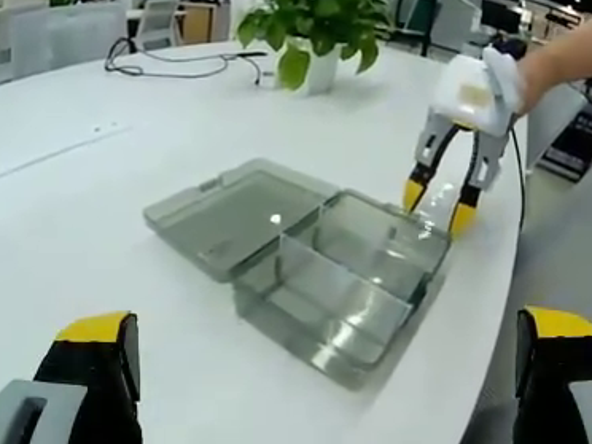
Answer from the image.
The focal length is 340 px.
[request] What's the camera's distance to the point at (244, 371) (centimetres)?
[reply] 21.4 centimetres from the camera.
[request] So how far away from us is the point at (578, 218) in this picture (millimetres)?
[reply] 264 millimetres or so.
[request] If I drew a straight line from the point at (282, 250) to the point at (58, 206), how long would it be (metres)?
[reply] That's roughly 0.267 metres.
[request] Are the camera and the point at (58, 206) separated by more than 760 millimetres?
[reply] No.
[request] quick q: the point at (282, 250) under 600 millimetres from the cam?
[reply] Yes.
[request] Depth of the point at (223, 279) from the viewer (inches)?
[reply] Depth: 9.2 inches.
